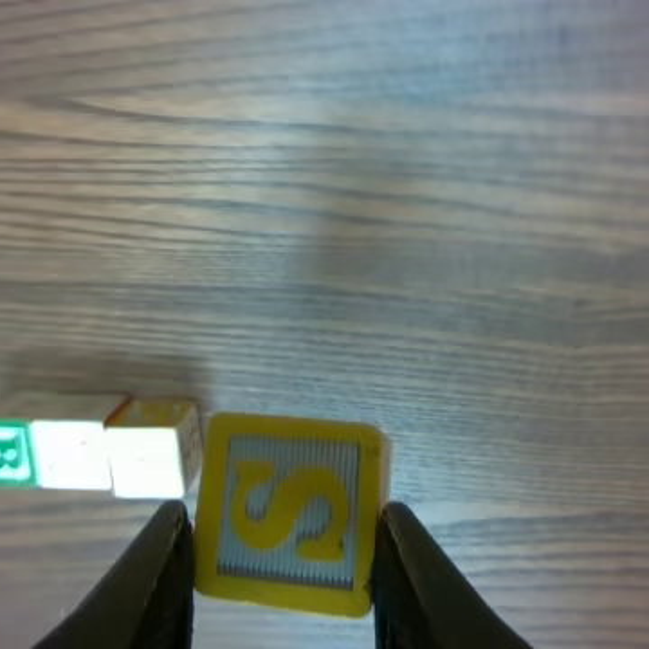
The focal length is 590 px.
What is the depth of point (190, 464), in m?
0.239
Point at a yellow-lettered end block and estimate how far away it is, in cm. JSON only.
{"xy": [294, 476], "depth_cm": 9.7}
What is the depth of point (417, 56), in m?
0.205
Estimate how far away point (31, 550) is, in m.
0.286
